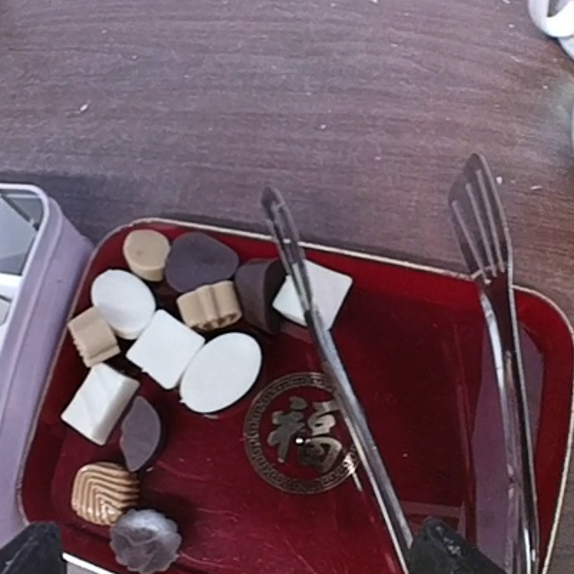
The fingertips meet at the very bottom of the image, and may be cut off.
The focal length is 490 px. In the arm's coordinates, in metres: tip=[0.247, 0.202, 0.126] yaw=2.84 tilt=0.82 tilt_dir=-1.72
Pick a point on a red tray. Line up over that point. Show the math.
Red tray: at (284, 548)
Going straight down, the gripper lands at: (276, 515)
Error right in the image ≈ 0.003 m
Error up in the image ≈ -0.015 m
Image right, in the arm's axes = (cos(yaw), sin(yaw)) = (cos(2.84), sin(2.84)) = (-0.955, 0.297)
Image up, in the arm's axes = (-sin(yaw), cos(yaw)) = (-0.297, -0.955)
Move = error right · image right + error up · image up = 0.003 · (-0.955, 0.297) + (-0.015) · (-0.297, -0.955) = (0.002, 0.015) m
Target = tip + move = (0.247, 0.202) + (0.002, 0.015) = (0.249, 0.217) m
Length of the move = √(0.002² + 0.015²) = 0.015 m
Lined up to begin with (within 0.02 m)? 0.015 < 0.02, so yes
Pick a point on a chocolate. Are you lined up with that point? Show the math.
Chocolate: at (201, 262)
Going straight down, the gripper lands at: (276, 515)
Error right in the image ≈ -0.028 m
Error up in the image ≈ 0.115 m
Image right, in the arm's axes = (cos(yaw), sin(yaw)) = (cos(2.84), sin(2.84)) = (-0.955, 0.297)
Image up, in the arm's axes = (-sin(yaw), cos(yaw)) = (-0.297, -0.955)
Move = error right · image right + error up · image up = -0.028 · (-0.955, 0.297) + 0.115 · (-0.297, -0.955) = (-0.007, -0.118) m
Target = tip + move = (0.247, 0.202) + (-0.007, -0.118) = (0.240, 0.084) m
Length of the move = √((-0.007)² + (-0.118)²) = 0.118 m
Lined up (within 0.02 m)? 0.118 ≥ 0.02, so no
